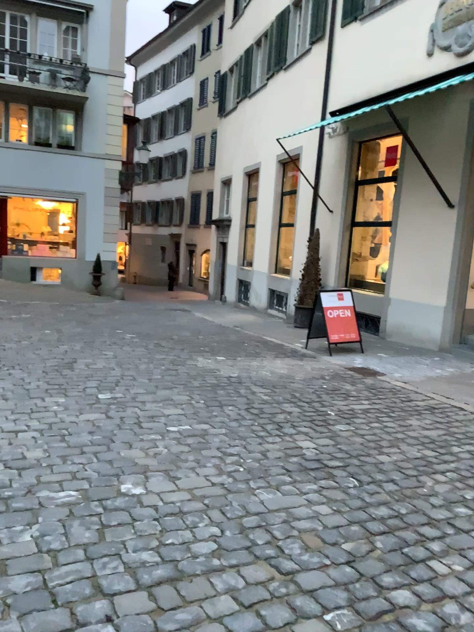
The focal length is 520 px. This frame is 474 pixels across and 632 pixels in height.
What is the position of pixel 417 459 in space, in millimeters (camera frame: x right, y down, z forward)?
(1264, 1047, 3641)

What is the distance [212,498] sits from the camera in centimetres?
276

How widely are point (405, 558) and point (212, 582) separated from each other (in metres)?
0.91

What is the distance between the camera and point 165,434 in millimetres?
3676

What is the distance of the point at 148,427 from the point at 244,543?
1592 mm

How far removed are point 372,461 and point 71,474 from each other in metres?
1.93

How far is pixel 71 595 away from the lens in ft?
6.20

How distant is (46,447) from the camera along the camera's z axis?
127 inches

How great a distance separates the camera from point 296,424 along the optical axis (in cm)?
418

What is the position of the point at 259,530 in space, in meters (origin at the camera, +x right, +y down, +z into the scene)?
(0.11, 1.05, 2.48)

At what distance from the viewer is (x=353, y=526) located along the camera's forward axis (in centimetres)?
260

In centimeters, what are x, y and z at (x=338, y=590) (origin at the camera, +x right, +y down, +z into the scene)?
(41, 112, 209)

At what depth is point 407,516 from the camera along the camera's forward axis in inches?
109

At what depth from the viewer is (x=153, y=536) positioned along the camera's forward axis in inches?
92.1

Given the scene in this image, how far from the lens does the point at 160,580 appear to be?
6.64 ft
